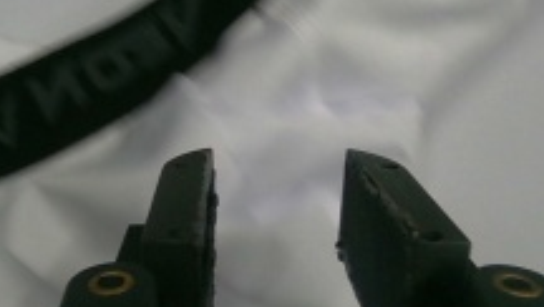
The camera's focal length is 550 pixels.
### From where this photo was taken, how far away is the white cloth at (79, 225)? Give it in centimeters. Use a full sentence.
The depth of the white cloth at (79, 225) is 17.4 cm.

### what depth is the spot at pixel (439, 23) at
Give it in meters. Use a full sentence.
From where the picture was taken, the spot at pixel (439, 23) is about 0.241 m away.

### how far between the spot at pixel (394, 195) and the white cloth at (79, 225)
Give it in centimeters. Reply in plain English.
Straight-line distance, the spot at pixel (394, 195) to the white cloth at (79, 225): 11.9 cm.

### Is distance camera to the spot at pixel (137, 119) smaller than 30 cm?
Yep.

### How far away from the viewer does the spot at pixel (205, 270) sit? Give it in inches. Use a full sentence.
The spot at pixel (205, 270) is at a depth of 3.2 in.

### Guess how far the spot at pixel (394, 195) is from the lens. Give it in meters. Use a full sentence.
In this image, the depth of the spot at pixel (394, 195) is roughly 0.090 m.

